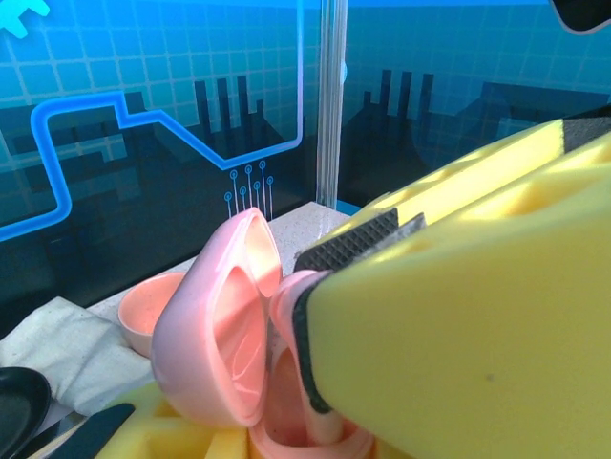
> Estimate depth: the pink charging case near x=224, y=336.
About 5.9 cm.
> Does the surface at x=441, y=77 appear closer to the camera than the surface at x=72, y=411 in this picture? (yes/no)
No.
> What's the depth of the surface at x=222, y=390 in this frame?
About 4.9 cm.
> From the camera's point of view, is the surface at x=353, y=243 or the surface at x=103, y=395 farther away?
The surface at x=103, y=395.
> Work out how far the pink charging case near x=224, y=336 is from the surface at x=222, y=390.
About 1.1 cm.
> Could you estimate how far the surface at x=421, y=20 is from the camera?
About 64.6 cm.
